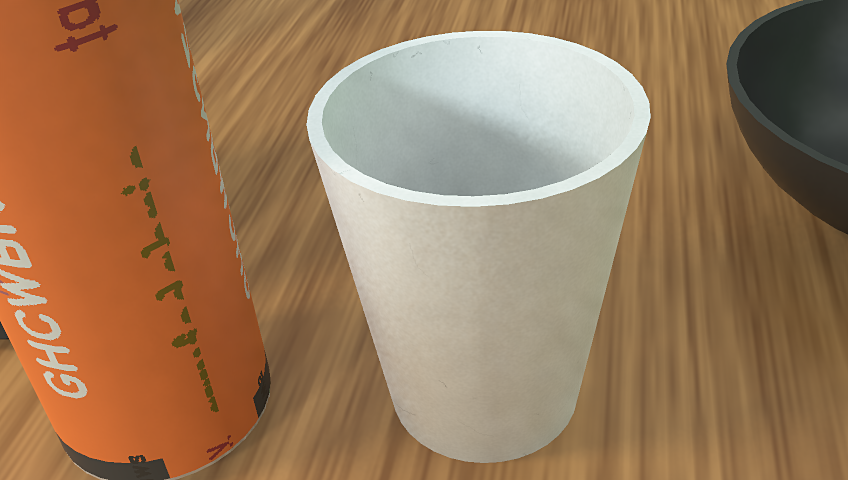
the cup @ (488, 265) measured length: 4in.
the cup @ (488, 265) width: 2in.
